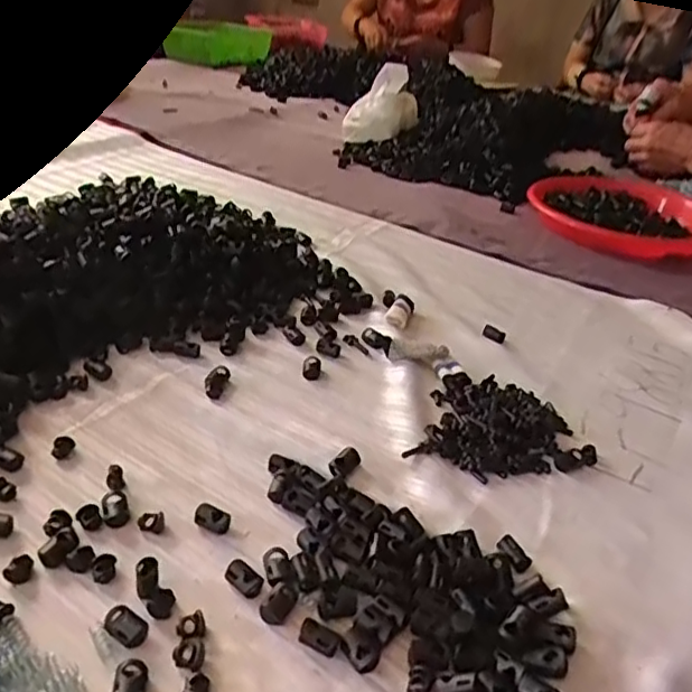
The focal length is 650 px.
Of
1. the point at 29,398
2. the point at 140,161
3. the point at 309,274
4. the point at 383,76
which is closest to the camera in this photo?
the point at 29,398

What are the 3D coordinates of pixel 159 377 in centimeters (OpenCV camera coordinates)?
(-13.7, 2.3, 47.7)

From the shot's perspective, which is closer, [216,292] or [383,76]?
[216,292]

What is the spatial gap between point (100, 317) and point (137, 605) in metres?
0.25

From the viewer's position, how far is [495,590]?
0.34 m

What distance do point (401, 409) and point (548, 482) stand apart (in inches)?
4.32

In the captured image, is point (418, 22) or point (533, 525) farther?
point (418, 22)

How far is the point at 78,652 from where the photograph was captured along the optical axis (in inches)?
11.82

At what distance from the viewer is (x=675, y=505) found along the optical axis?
412 mm

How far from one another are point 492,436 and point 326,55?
1056 mm

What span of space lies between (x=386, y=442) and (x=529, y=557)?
0.12 m

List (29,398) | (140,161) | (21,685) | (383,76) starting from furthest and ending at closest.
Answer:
(383,76)
(140,161)
(29,398)
(21,685)

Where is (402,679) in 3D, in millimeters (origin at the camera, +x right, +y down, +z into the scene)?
(27, 158, 310)

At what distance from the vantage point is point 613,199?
72.3cm

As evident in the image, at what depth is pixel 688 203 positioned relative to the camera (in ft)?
2.25

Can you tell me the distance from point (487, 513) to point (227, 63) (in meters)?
1.29

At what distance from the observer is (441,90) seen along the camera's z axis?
1.14m

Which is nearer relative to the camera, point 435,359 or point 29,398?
point 29,398

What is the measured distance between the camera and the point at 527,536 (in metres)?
0.38

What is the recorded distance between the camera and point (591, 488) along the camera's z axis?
0.42 m

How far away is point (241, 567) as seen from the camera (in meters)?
0.34

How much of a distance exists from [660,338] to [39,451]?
48.9 centimetres

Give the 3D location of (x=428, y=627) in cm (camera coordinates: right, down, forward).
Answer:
(4.1, 14.2, 32.8)
